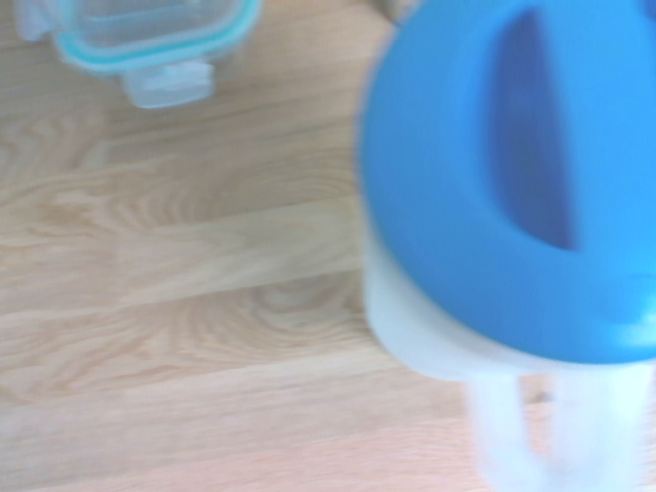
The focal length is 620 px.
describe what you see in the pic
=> A blurry view of a white jug-like container with a blue lid and a clear container with a teal seal, both on a wood-grain surface.
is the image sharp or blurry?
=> It's blurry.
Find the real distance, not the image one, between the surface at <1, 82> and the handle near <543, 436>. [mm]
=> ~433 mm
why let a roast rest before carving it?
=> Resting helps the meat hold on to its juices when you cut it.
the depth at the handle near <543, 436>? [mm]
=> It's 378 mm away.
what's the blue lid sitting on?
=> It's on top of a white jug-like container.
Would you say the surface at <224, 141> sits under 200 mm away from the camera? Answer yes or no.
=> no
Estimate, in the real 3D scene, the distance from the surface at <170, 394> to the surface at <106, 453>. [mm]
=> Estimated: 51 mm.
